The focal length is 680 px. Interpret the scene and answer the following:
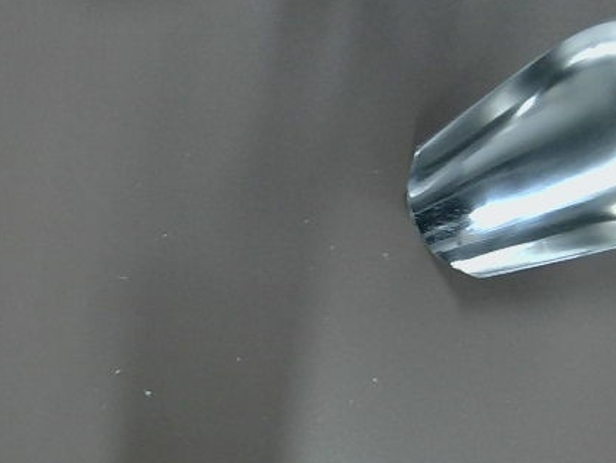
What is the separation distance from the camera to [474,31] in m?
0.351

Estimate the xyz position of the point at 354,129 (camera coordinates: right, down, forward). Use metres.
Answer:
(0.024, -0.052, 0.351)

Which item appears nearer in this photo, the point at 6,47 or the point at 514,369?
the point at 514,369

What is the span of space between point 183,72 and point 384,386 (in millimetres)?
193

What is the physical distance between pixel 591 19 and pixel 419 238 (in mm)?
137

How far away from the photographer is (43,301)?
355mm

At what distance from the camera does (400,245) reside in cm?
34.6

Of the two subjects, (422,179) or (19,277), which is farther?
(19,277)

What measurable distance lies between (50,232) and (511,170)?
23.7 cm

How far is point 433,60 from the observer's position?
35.1 cm

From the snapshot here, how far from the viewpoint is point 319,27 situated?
35.5cm

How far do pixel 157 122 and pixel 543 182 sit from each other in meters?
0.195

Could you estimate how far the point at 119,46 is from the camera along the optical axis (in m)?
0.361

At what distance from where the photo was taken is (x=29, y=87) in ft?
1.190

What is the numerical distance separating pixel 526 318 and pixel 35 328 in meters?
0.255

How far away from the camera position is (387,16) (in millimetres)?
354

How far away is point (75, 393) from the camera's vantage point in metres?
0.351

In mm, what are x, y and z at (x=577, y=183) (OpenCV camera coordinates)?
(122, -21, 318)

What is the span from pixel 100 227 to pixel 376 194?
14.7 centimetres

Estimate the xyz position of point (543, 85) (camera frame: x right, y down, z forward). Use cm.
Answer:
(10.7, -6.6, 31.9)

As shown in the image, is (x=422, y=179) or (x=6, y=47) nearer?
(x=422, y=179)
